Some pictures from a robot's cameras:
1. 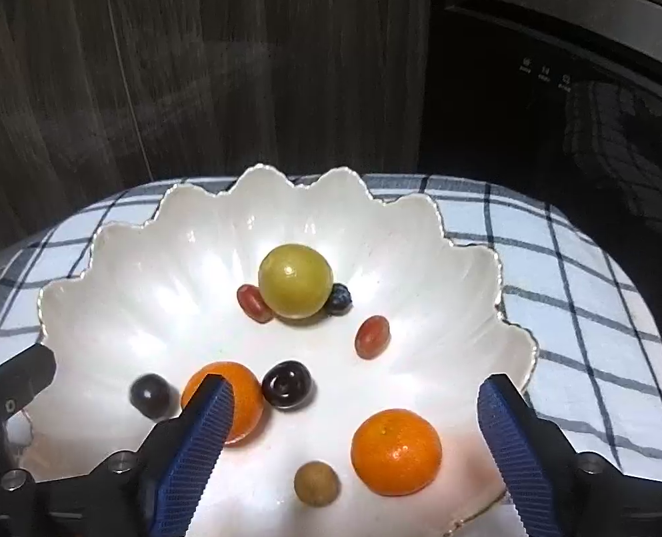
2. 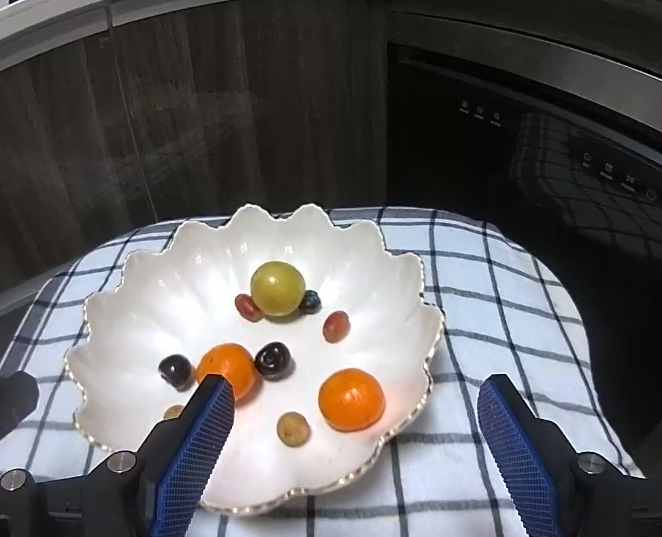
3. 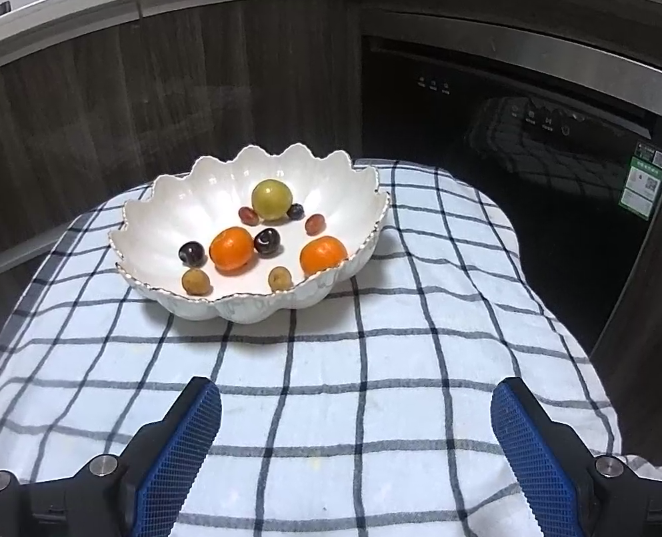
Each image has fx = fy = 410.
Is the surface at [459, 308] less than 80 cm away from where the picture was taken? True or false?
true

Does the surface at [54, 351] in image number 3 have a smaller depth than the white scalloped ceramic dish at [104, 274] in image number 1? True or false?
false

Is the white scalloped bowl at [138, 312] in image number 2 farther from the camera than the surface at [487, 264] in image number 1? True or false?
true

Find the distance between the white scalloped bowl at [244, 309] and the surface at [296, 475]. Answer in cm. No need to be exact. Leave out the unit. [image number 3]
13

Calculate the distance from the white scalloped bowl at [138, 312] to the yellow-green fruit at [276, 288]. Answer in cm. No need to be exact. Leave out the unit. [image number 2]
13

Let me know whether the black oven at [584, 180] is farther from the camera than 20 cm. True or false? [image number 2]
true

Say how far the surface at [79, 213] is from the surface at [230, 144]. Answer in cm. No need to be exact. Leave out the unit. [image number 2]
25

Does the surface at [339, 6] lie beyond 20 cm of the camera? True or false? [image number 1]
true

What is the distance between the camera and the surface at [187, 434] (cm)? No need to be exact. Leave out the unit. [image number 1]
9

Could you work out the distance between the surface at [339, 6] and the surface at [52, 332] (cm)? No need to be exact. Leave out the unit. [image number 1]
48

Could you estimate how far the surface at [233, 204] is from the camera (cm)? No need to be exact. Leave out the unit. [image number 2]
65

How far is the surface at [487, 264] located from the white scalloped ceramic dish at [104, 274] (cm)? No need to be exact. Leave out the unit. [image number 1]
25

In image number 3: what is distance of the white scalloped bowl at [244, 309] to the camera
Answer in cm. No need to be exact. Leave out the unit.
30

